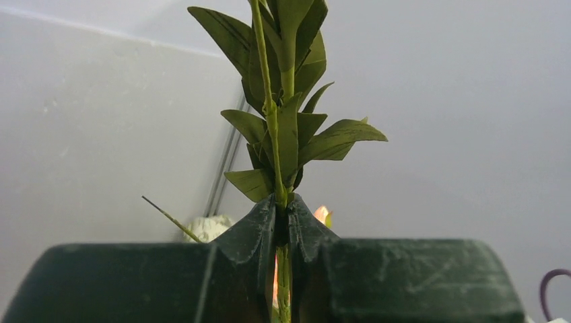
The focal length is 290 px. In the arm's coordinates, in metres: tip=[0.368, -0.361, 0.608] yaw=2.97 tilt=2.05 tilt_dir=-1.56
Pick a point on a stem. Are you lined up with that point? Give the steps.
Stem: pixel (271, 101)
Where the gripper would land if lowered vertically: (280, 198)
Error right in the image ≈ -0.020 m
Error up in the image ≈ -0.015 m, ignoring height (the point only appears above the landing spot because of the viewpoint)
Image right, in the arm's axes = (cos(yaw), sin(yaw)) = (cos(2.97), sin(2.97)) = (-0.985, 0.171)
Image up, in the arm's axes = (-sin(yaw), cos(yaw)) = (-0.171, -0.985)
Move = error right * image right + error up * image up = -0.020 * (-0.985, 0.171) + (-0.015) * (-0.171, -0.985) = (0.022, 0.011) m
New position = tip + move = (0.368, -0.361) + (0.022, 0.011) = (0.390, -0.350) m
Length of the move = sqrt(0.022^2 + 0.011^2) = 0.025 m
Lined up (within 0.02 m)? 0.025 >= 0.02, so no
